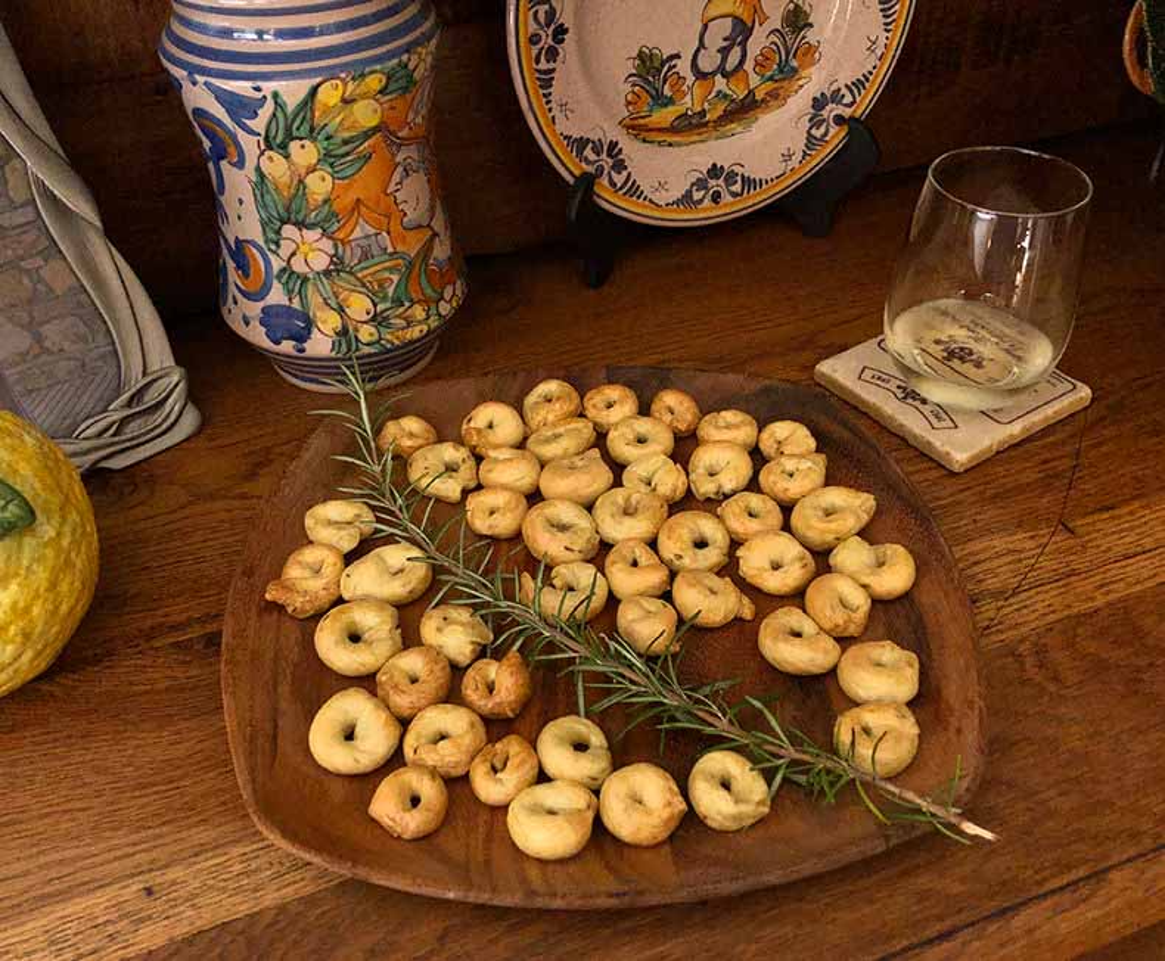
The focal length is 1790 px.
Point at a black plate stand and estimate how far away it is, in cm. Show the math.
Pixel: (797, 204)
Edge pixels: (572, 239), (876, 165)
Span in the image = √((876 − 572)² + (239 − 165)²) = 313 px
True span ≈ 18.3 cm
Depth = focal length × true span ÷ span in the image = 1790 × 18.3 ÷ 313 = 104.7 cm
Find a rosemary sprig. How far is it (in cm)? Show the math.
Pixel: (617, 658)
Edge pixels: (339, 457), (994, 834)
Span in the image = √((994 − 339)² + (834 − 457)²) = 756 px
True span ≈ 32.6 cm
Depth = focal length × true span ÷ span in the image = 1790 × 32.6 ÷ 756 = 77.2 cm
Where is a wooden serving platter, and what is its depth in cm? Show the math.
Pixel: (730, 650)
Edge pixels: (229, 727), (972, 650)
Span in the image = √((972 − 229)² + (727 − 650)²) = 747 px
True span ≈ 31.7 cm
Depth = focal length × true span ÷ span in the image = 1790 × 31.7 ÷ 747 = 76.0 cm
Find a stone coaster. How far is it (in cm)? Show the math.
Pixel: (943, 423)
Edge pixels: (816, 379), (1084, 406)
Span in the image = √((1084 − 816)² + (406 − 379)²) = 269 px
True span ≈ 14.1 cm
Depth = focal length × true span ÷ span in the image = 1790 × 14.1 ÷ 269 = 93.8 cm
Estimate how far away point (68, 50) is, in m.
0.923
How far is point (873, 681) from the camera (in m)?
0.765
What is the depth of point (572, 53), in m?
0.961
